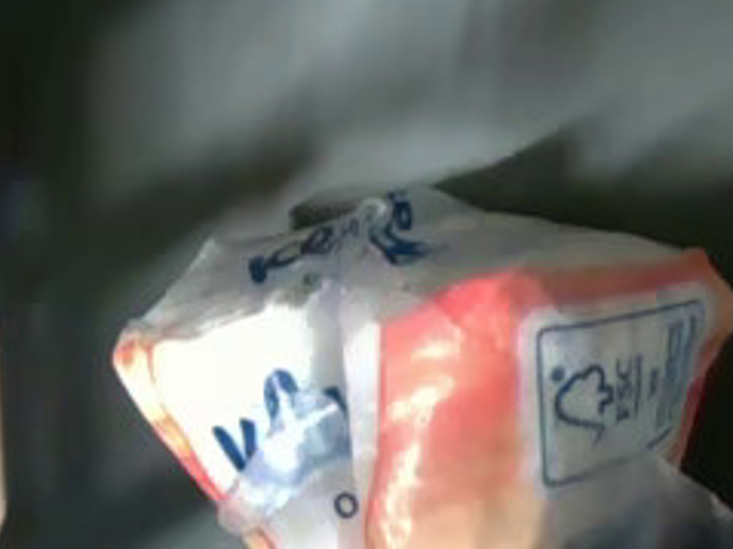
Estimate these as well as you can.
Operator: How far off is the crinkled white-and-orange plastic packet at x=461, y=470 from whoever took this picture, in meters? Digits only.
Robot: 0.062
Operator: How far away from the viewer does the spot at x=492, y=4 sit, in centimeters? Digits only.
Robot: 8.9
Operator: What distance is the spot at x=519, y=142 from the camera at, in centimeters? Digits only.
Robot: 9.3
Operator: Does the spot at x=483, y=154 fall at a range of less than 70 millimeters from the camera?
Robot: no
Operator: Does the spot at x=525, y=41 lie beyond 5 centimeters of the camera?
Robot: yes
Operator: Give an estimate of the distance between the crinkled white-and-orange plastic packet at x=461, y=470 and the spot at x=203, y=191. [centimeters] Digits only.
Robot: 5.2
